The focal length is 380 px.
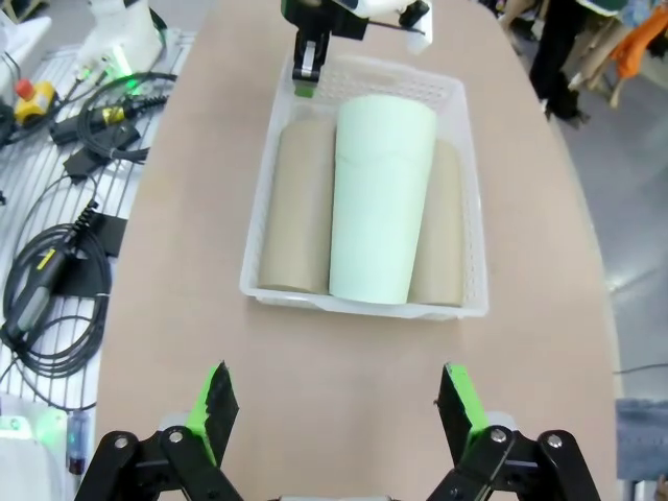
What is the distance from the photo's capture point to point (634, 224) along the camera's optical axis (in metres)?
1.67

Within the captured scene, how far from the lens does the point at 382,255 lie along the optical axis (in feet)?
0.92

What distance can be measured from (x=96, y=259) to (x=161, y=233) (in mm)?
190

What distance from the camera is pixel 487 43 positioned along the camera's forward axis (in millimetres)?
608

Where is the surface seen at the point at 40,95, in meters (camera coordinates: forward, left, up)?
(0.531, 0.590, 0.335)

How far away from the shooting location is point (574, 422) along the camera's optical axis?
35.2 centimetres

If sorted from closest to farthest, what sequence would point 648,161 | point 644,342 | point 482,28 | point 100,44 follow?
point 100,44, point 482,28, point 644,342, point 648,161

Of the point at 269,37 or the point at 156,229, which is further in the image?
the point at 269,37

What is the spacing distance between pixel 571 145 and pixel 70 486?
2442 millimetres

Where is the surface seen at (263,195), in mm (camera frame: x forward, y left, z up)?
(335, 66, 61)

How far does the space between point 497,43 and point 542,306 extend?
53.5cm

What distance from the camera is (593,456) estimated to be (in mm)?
337

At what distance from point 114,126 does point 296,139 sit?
0.46 meters

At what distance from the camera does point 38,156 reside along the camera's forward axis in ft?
1.80

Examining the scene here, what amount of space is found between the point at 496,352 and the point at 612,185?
205.5 cm

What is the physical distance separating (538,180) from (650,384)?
5.477 feet

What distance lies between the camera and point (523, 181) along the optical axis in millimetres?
472

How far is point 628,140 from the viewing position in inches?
77.80

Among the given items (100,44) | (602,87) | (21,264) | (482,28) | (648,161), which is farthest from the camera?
(602,87)

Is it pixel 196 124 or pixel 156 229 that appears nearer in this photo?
pixel 156 229

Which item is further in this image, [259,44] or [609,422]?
[259,44]

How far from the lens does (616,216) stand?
5.469 ft

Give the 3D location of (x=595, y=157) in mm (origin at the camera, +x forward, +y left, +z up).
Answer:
(1814, -1531, 631)
